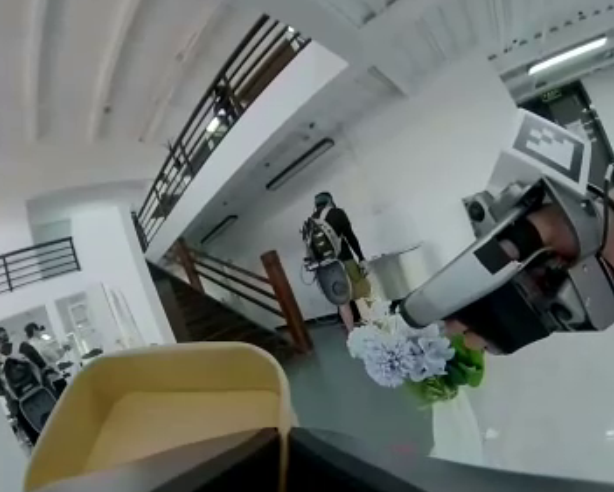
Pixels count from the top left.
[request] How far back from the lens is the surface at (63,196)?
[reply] 4.31 m
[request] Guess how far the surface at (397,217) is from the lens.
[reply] 3.21 m
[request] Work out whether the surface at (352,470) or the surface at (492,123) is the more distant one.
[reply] The surface at (492,123)
